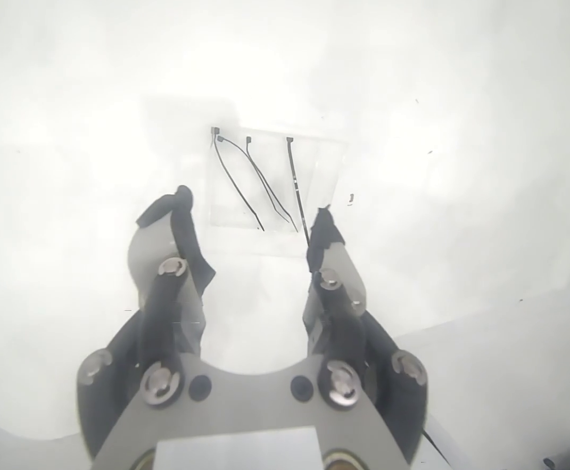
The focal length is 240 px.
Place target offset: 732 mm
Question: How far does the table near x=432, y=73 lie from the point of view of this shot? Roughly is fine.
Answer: ~0.19 meters

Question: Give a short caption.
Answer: Gripper approaching black cable ties

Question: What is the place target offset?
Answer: 732 mm

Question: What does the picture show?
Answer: An open two-fingered gripper reaches toward a few thin black cable ties on a clear, flat plastic piece, all on a white surface.

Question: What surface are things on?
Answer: A plain white surface

